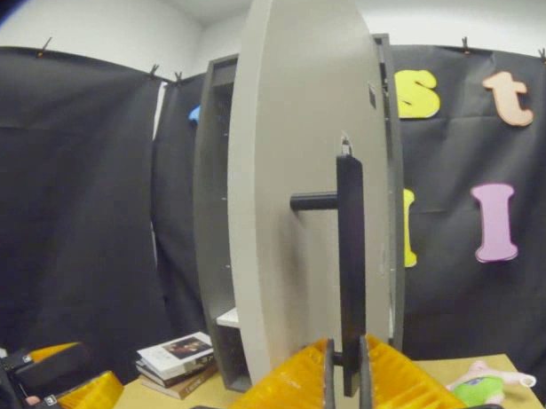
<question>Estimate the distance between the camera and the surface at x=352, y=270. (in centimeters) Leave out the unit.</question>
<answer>11.3</answer>
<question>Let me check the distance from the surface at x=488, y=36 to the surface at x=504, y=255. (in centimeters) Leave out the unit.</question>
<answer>102.4</answer>
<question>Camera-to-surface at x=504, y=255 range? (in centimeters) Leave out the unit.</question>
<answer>63.1</answer>
